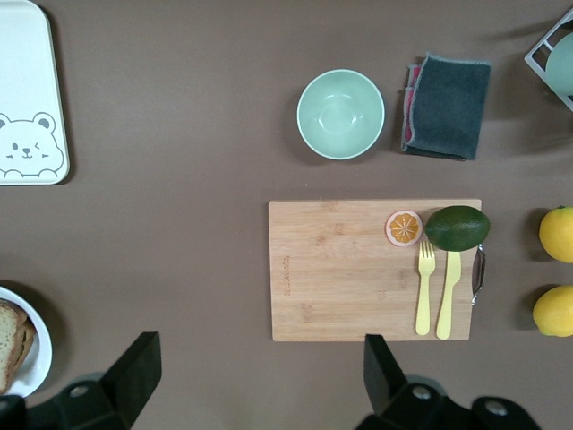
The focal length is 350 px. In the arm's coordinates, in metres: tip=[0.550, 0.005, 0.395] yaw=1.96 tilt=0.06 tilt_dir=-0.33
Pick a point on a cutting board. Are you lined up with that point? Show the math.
Cutting board: pixel (358, 270)
Spot straight below the gripper: (289, 214)
Offset right in the image ≈ 0.111 m
Offset up in the image ≈ -0.091 m
Image right, in the arm's axes = (cos(yaw), sin(yaw)) = (cos(1.96), sin(1.96)) = (-0.379, 0.925)
Image up, in the arm's axes = (-sin(yaw), cos(yaw)) = (-0.925, -0.379)
Move = offset right × image right + offset up × image up = 0.111 × (-0.379, 0.925) + (-0.091) × (-0.925, -0.379) = (0.042, 0.137) m
Target = tip + move = (0.550, 0.005) + (0.042, 0.137) = (0.592, 0.142) m
Distance to move = √(0.042² + 0.137²) = 0.143 m
Lined up (within 0.02 m)? 0.143 ≥ 0.02, so no
